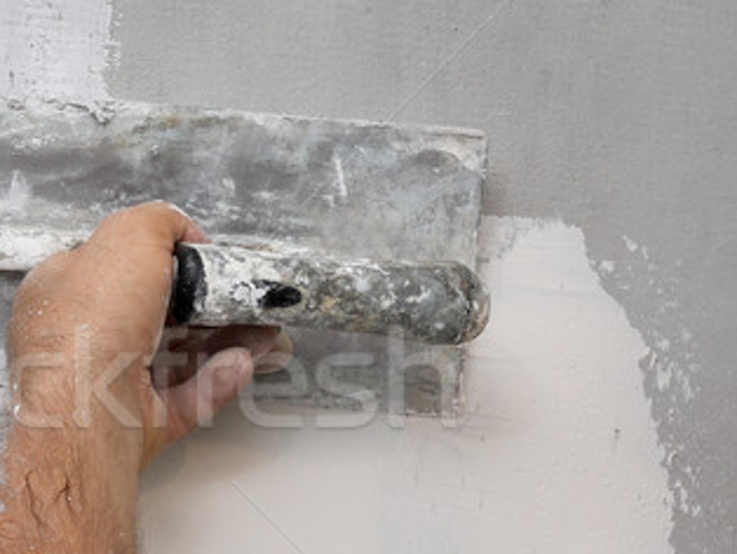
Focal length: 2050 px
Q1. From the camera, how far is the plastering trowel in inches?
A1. approximately 32.9 inches

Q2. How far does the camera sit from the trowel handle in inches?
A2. approximately 31.5 inches

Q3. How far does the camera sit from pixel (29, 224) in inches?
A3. approximately 32.8 inches

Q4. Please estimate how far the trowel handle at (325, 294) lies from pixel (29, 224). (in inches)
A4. approximately 5.0 inches

